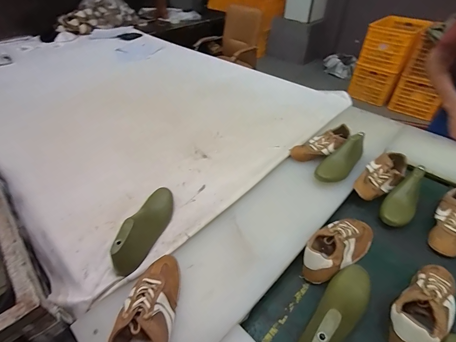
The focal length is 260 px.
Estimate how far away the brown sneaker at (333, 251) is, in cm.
69.3
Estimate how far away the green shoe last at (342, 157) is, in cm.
88.7
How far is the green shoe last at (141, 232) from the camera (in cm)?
68.4
